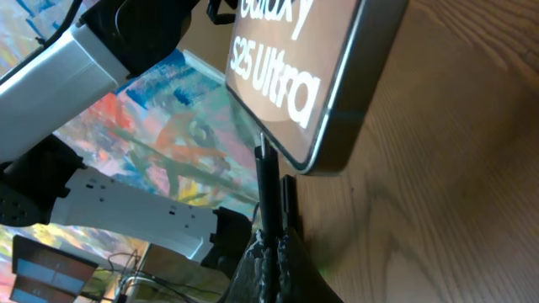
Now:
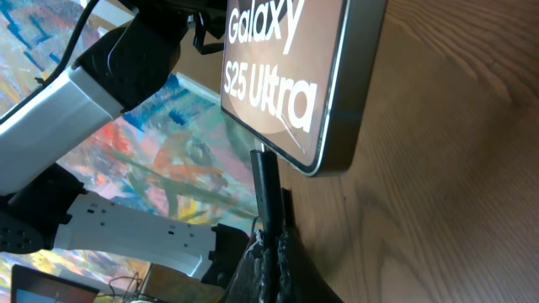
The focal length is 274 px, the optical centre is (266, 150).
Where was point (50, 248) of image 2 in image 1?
[47, 223]
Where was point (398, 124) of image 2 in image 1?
[415, 114]
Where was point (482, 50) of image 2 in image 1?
[515, 39]
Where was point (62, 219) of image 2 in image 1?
[60, 192]
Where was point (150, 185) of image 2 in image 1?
[151, 164]
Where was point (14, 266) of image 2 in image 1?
[15, 236]
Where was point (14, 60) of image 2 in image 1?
[16, 27]
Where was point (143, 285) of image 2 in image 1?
[142, 262]
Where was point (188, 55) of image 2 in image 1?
[197, 30]
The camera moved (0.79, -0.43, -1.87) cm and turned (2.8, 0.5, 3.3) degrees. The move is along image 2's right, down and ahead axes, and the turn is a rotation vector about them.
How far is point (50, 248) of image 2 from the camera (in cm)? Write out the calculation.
In image 1: (47, 223)
Lens distortion: small
Without the rotation = (47, 223) rotated by (-2.8, -0.5, -3.3) degrees = (45, 251)
Shift in x = 45 - 50 = -5 px, too small to triangulate
Estimated depth ≈ 33.3 cm
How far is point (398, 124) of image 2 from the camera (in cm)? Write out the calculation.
In image 1: (415, 114)
Lens distortion: small
Without the rotation = (415, 114) rotated by (-2.8, -0.5, -3.3) degrees = (409, 119)
Shift in x = 409 - 398 = 11 px
Pixels from centre = 409 - 266 = 143 px
Depth = (focal length × move right - pixels from centre × move ahead) / shift = (274 × 0.79 - 143 × (-1.87)) / 11 = (216.46 - (-267.41)) / 11 = 483.87 / 11 = 44.0 cm
